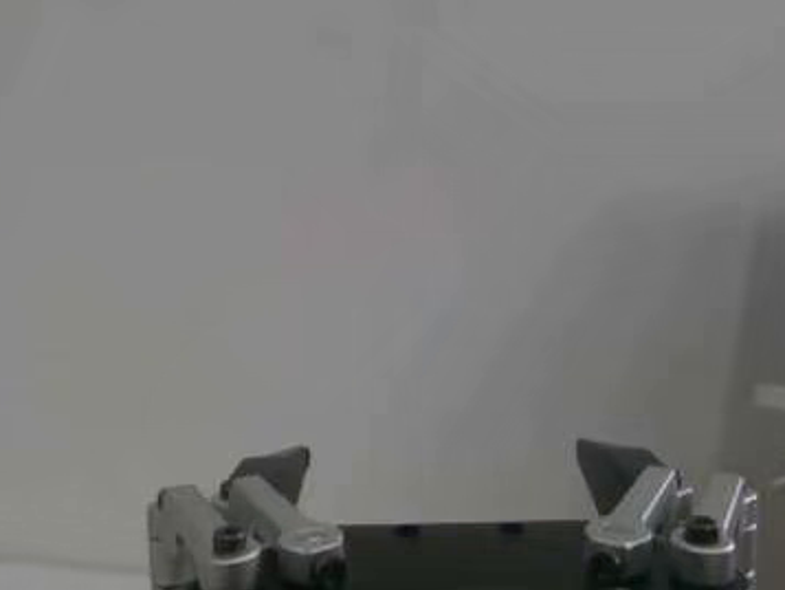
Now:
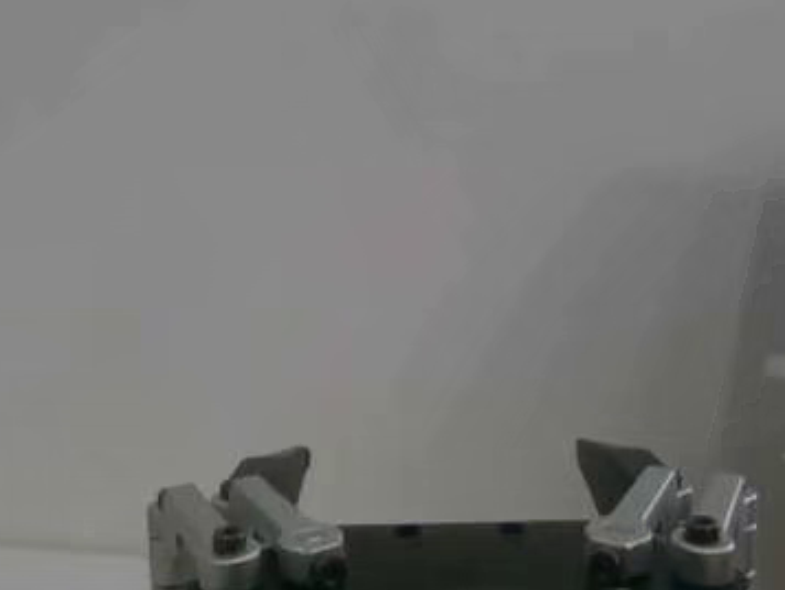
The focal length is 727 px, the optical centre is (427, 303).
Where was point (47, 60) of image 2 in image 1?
[62, 104]
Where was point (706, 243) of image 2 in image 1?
[699, 273]
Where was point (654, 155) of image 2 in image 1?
[645, 187]
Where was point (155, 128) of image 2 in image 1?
[161, 167]
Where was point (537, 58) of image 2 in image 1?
[529, 95]
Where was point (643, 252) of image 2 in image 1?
[635, 282]
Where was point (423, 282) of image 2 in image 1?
[417, 312]
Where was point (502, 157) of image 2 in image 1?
[495, 191]
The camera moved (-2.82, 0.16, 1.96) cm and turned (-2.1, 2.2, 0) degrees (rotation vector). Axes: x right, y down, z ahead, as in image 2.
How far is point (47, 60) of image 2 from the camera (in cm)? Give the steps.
In image 1: (62, 104)
Lens distortion: small
Corrected for the turn = (62, 104) rotated by (2.1, -2.2, 0) degrees = (22, 71)
Disparity in x = 22 - 47 = -25 px
Pixels from centre = 22 - 427 = -405 px
Depth = (focal length * move right - pixels from centre * move ahead) / disparity = (727 * (-2.82) - (-405) * 1.96) / (-25) = (-2050.14 - (-793.8)) / (-25) = -1256.34 / (-25) = 50.3 cm
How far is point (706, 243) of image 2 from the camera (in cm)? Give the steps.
In image 1: (699, 273)
Lens distortion: small
Corrected for the turn = (699, 273) rotated by (2.1, -2.2, 0) degrees = (668, 247)
Disparity in x = 668 - 706 = -38 px
Pixels from centre = 668 - 427 = 241 px
Depth = (focal length * move right - pixels from centre * move ahead) / disparity = (727 * (-2.82) - 241 * 1.96) / (-38) = (-2050.14 - 472.36) / (-38) = -2522.5 / (-38) = 66.4 cm
